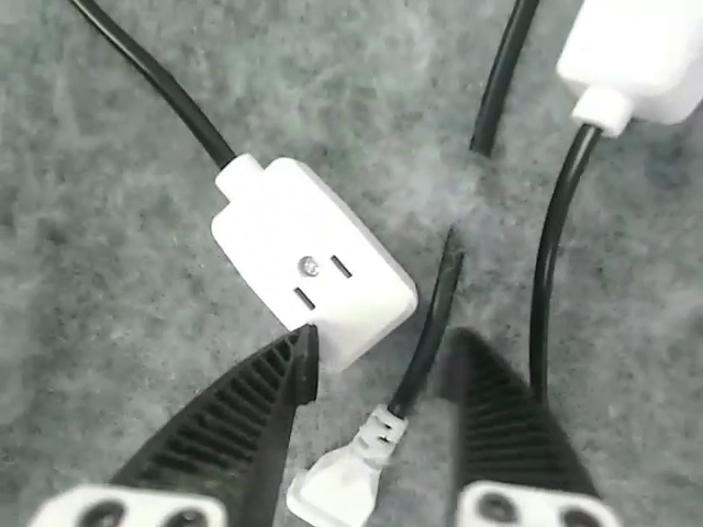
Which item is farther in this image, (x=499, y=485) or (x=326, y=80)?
(x=326, y=80)

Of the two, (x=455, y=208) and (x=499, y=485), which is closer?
(x=499, y=485)

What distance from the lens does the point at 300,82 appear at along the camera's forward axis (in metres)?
0.135

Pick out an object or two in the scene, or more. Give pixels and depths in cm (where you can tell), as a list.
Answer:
- black cord (423,340)
- white socket (313,269): 12.1 cm

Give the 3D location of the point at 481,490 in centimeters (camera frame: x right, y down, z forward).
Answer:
(1.9, 3.5, 7.7)

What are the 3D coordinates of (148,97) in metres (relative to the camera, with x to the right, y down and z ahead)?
(-0.059, -0.046, 0.138)

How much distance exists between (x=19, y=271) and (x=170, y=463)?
0.324 feet

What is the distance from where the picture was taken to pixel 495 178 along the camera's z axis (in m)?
0.133

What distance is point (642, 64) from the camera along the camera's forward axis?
0.348 ft

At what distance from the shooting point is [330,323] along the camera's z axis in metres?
0.122

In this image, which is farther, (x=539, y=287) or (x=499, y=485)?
(x=539, y=287)

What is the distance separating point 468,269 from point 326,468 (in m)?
0.069

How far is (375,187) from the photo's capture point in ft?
0.445

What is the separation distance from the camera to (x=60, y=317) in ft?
0.475

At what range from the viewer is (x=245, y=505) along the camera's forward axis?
0.076 metres

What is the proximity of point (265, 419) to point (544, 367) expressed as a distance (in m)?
0.073

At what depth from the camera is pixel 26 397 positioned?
14.8 centimetres

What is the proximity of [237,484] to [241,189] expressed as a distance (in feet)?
0.229
